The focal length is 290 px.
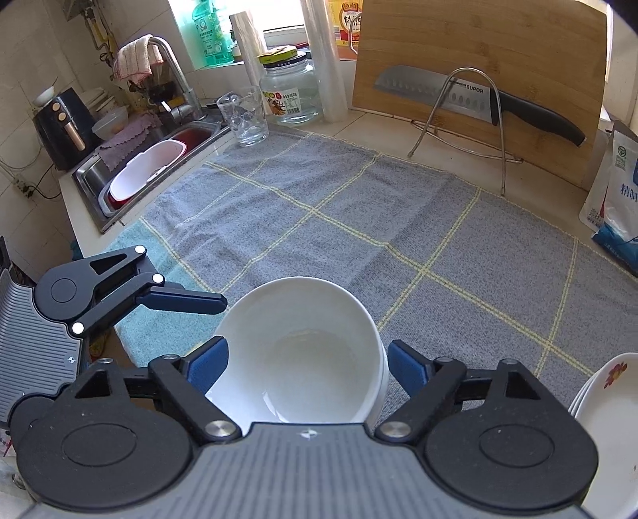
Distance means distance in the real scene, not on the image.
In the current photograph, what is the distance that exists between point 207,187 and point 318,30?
1.061 feet

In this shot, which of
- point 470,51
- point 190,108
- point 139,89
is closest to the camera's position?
point 470,51

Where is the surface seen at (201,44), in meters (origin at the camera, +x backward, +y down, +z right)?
(-0.653, -0.678, -0.317)

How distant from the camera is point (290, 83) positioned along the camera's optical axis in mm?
458

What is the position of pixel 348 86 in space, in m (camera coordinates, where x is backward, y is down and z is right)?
(-0.480, -0.348, 0.075)

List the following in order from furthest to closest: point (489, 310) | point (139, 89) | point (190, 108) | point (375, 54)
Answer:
1. point (139, 89)
2. point (190, 108)
3. point (375, 54)
4. point (489, 310)

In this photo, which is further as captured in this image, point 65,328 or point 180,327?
point 180,327

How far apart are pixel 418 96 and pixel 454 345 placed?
0.320 metres

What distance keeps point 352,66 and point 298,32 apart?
0.876ft

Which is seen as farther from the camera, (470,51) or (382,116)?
(382,116)

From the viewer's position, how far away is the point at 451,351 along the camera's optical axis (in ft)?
0.730

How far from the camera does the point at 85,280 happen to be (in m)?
0.134

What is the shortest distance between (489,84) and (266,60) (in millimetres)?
371

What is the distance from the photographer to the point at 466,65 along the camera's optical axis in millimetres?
274

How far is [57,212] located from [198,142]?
1435 millimetres

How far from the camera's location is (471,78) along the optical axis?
27.4 centimetres

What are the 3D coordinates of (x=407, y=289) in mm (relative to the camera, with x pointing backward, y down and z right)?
(-268, 16, 93)

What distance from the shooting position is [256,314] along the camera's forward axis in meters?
0.158

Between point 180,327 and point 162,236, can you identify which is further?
point 162,236

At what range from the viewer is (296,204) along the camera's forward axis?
37.3 centimetres

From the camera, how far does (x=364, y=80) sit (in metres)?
0.378

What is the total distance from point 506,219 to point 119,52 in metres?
0.909

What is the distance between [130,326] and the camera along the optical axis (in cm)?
30.9
